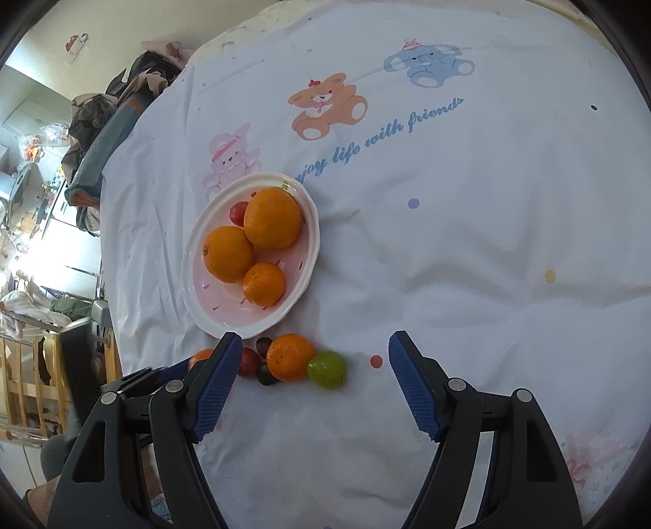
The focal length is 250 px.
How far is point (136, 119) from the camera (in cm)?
55.3
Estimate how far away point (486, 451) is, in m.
0.11
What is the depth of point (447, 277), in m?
0.17
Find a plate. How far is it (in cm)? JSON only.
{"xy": [218, 307], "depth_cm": 28.3}
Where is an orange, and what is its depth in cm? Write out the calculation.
Location: (272, 217)
Endpoints: (272, 187), (272, 249)
Size in the image = 249 - 187 = 62 px
Real size ≈ 6.1 cm
Distance = focal length * real size / size in the image = 250 * 6.1 / 62 = 24.6 cm
